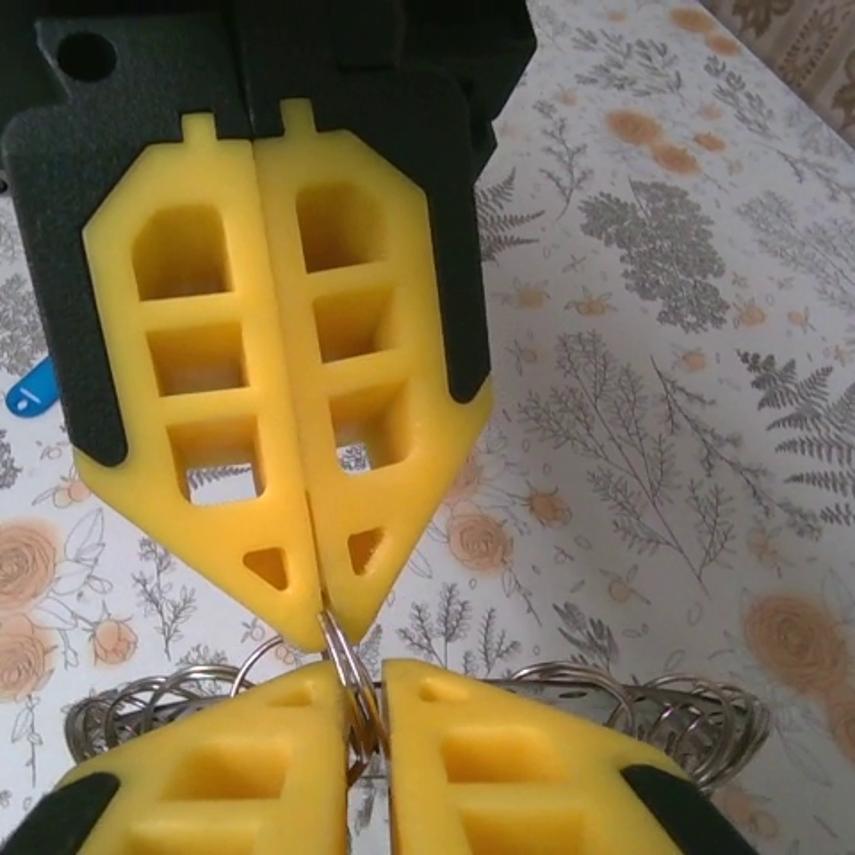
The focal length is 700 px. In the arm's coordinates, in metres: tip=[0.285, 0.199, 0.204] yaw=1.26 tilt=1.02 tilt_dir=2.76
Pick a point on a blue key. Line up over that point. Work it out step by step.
Blue key: pixel (29, 399)
Where the gripper would land: (309, 811)
Offset right in the picture ≈ -0.139 m
Offset up in the picture ≈ 0.177 m
Picture right, in the arm's axes = (cos(yaw), sin(yaw)) = (cos(1.26), sin(1.26)) = (0.306, 0.952)
Picture up, in the arm's axes = (-sin(yaw), cos(yaw)) = (-0.952, 0.306)
Move = offset right * picture right + offset up * picture up = -0.139 * (0.306, 0.952) + 0.177 * (-0.952, 0.306) = (-0.211, -0.078) m
New position = tip + move = (0.285, 0.199) + (-0.211, -0.078) = (0.074, 0.121) m
Distance to move = sqrt((-0.211)^2 + (-0.078)^2) = 0.225 m
Lined up already (within 0.02 m)? 0.225 >= 0.02, so no
